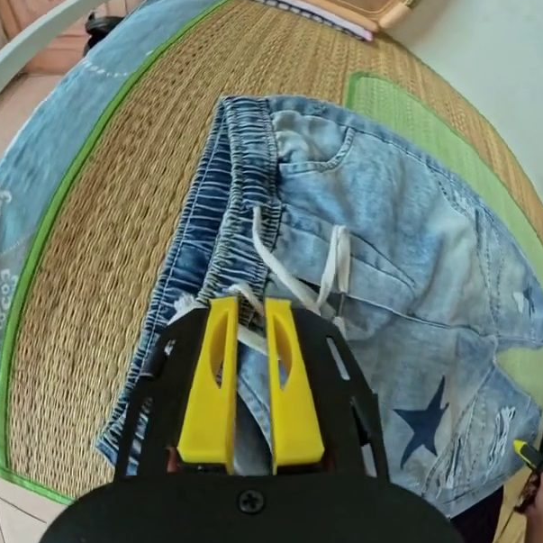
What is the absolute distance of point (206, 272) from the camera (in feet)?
0.62

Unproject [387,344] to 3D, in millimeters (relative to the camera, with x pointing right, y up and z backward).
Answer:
(115, -68, -227)

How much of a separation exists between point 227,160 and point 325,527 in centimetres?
24.7

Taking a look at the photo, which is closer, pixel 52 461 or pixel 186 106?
pixel 52 461

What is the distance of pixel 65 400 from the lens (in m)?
0.14

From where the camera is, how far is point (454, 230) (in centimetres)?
31.5

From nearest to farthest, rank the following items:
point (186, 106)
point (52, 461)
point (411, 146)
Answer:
1. point (52, 461)
2. point (186, 106)
3. point (411, 146)

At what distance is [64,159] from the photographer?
18.1 cm

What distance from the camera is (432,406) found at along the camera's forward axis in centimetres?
23.8

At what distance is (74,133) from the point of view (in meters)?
0.19

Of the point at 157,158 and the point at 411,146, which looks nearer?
the point at 157,158

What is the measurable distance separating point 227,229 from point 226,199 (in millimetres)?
32

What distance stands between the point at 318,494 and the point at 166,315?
0.539ft

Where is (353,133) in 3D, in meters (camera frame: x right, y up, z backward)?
(0.101, 0.171, -0.284)

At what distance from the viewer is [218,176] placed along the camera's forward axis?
0.705 feet

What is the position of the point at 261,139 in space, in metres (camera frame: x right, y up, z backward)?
(-0.008, 0.126, -0.227)

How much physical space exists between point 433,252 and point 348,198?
13.4 cm

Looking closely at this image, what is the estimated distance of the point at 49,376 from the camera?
0.461 feet

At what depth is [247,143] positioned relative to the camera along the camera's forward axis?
22.2 cm

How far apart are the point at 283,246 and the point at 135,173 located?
148 millimetres

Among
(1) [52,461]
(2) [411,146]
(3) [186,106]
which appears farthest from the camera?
(2) [411,146]

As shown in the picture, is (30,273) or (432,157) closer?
(30,273)

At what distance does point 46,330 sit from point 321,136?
331 millimetres
